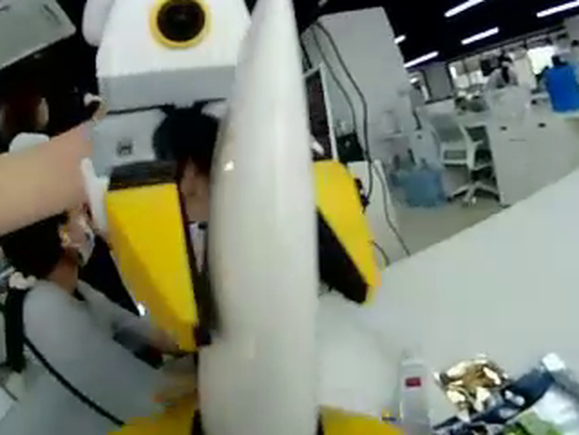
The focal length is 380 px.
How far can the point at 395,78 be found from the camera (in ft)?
15.43

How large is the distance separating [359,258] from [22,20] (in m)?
3.03

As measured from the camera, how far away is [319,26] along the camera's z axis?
4.67 meters

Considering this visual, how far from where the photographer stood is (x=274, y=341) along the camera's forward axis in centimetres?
7.6

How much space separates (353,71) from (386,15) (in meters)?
1.11

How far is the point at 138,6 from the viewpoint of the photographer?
14.1cm

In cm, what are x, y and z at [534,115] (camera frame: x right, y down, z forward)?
(184.6, -78.8, 234.2)

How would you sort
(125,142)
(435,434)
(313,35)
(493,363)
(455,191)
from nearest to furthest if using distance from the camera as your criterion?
(125,142) → (435,434) → (493,363) → (455,191) → (313,35)

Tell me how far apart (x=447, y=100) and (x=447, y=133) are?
345mm

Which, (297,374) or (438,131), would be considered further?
(438,131)

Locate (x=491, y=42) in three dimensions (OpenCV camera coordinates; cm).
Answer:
(305.0, -264.3, 467.3)

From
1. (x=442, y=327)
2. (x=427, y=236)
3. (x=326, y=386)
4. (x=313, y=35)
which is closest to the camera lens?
(x=326, y=386)

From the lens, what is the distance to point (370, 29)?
4631 mm

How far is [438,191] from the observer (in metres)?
3.55

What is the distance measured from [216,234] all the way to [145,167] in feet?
0.16

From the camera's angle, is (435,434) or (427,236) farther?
(427,236)

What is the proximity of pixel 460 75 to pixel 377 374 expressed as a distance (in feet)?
18.59

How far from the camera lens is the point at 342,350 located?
448 mm

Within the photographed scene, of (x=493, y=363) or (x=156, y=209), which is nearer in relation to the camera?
(x=156, y=209)

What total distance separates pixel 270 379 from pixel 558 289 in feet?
1.56

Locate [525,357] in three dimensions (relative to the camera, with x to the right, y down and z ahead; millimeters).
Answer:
(241, 135, 308)

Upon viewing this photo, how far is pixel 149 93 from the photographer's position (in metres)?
0.16

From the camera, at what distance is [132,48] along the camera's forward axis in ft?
0.48
